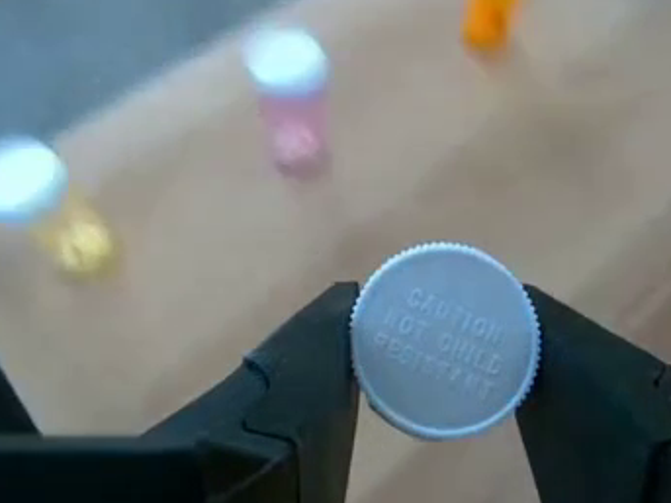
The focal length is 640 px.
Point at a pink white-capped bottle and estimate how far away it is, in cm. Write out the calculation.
Pixel: (288, 63)
Endpoints: (261, 102), (325, 102)
Size in pixels = 325 - 261 = 64 px
Physical size ≈ 2.4 cm
Distance = focal length · physical size / size in pixels = 640 · 2.4 / 64 = 24.0 cm
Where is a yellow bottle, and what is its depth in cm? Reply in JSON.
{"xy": [22, 190], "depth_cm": 19.5}
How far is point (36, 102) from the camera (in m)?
1.43
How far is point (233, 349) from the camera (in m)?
0.24
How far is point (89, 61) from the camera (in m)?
1.49
